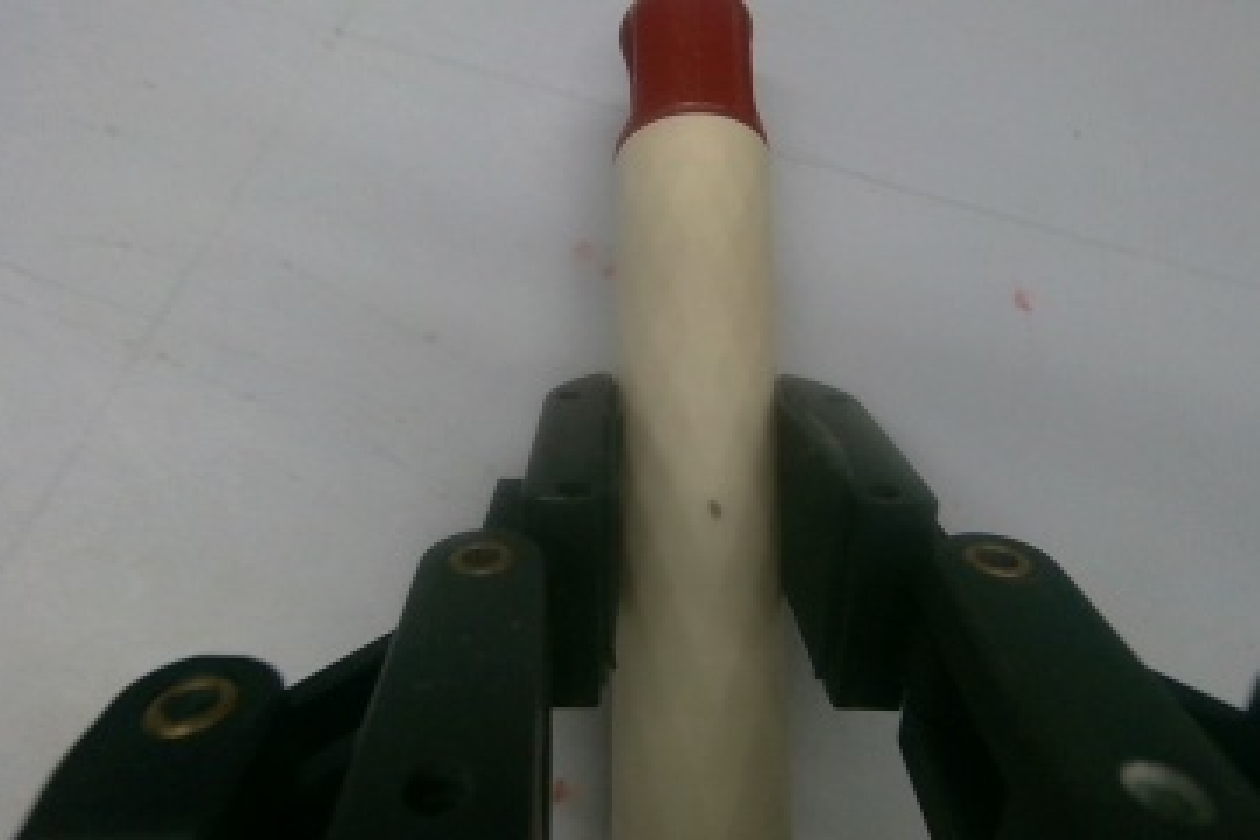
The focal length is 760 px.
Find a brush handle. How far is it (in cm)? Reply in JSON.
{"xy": [691, 316], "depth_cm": 9.2}
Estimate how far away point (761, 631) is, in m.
0.08
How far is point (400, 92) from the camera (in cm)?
14.2
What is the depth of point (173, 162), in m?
0.13
